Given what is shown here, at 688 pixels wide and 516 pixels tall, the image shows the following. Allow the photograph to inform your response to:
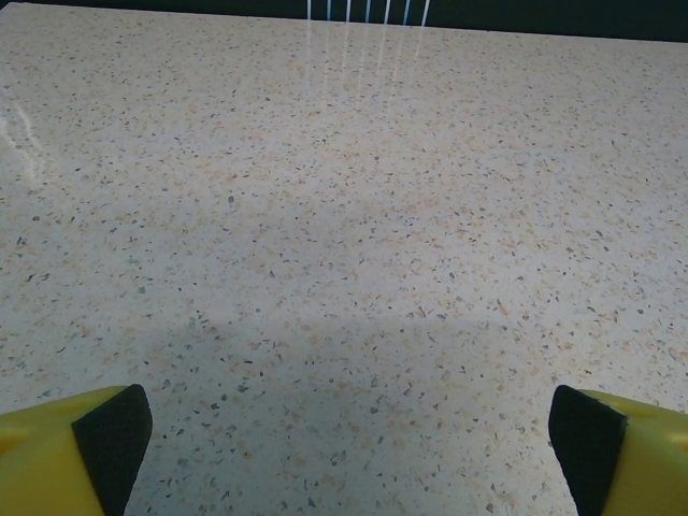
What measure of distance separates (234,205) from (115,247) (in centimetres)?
6.3

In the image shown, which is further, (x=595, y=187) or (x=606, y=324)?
(x=595, y=187)

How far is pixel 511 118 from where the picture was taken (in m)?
0.310

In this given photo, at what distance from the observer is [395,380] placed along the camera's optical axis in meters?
0.175

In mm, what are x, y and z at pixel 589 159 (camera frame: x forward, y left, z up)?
(285, -169, 67)

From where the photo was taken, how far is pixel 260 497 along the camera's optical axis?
0.144 metres

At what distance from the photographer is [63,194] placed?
0.228 meters

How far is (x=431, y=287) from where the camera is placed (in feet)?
0.678

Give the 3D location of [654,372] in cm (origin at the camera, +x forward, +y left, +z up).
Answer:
(18.6, -14.0, -5.2)

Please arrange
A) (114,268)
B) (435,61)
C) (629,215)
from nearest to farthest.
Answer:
(114,268), (629,215), (435,61)

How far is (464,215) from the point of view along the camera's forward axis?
0.240m

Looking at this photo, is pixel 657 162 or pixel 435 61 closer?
pixel 657 162

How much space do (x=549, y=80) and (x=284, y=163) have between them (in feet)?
0.825

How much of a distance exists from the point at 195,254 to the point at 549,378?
175 millimetres

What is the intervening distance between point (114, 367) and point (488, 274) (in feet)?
0.583

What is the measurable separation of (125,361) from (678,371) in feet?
0.796

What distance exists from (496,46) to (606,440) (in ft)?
1.298

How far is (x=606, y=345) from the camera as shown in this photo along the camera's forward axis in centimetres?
19.3

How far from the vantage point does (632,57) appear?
1.294ft

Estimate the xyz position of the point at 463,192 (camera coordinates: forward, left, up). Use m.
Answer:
(0.253, -0.072, 0.039)

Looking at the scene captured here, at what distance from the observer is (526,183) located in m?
0.263

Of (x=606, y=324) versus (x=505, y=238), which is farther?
(x=505, y=238)

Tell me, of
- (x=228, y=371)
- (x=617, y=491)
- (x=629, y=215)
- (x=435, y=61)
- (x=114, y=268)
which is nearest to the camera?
(x=617, y=491)
